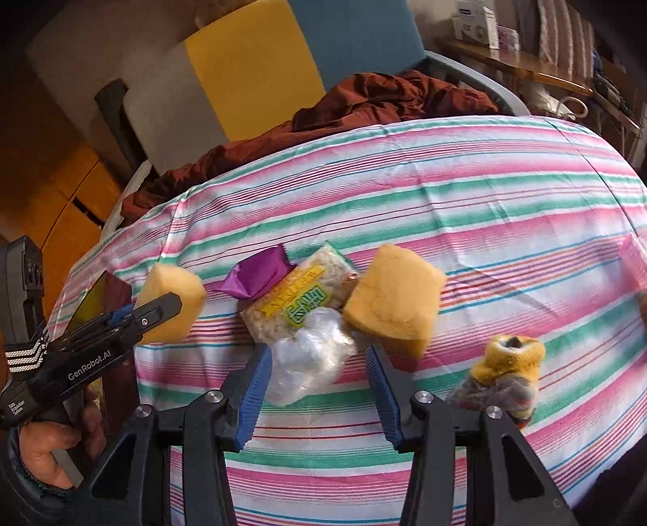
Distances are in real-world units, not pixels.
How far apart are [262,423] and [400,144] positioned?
343 mm

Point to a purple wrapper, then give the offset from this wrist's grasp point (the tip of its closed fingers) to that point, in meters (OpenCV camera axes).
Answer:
(259, 275), offset (-0.046, -0.042, 0.057)

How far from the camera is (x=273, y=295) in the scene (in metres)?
0.198

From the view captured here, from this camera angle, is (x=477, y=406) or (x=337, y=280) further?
(x=337, y=280)

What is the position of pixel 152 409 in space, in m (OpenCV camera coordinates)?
(-0.059, 0.045, 0.065)

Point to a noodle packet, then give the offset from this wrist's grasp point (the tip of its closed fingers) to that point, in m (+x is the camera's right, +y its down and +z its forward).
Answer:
(299,297), offset (-0.015, -0.025, 0.060)

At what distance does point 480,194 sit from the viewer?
0.682 ft

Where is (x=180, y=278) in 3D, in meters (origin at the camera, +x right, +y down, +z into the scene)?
(-0.114, -0.003, 0.184)

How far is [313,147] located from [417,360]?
0.307m

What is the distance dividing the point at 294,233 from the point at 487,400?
0.731 ft

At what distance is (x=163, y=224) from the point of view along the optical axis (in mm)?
358

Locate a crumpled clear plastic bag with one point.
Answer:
(309, 360)

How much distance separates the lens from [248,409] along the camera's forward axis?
7.8 centimetres

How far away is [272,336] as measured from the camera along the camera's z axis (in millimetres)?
183

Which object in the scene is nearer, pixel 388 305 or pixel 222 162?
pixel 388 305

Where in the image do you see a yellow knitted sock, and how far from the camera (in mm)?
[506,370], 95 mm

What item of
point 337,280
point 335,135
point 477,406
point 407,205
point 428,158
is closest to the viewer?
point 477,406

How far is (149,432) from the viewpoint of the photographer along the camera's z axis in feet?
0.177

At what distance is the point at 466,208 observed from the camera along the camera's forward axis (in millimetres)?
207

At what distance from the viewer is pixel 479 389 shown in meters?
0.104

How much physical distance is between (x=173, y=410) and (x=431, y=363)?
0.521 ft
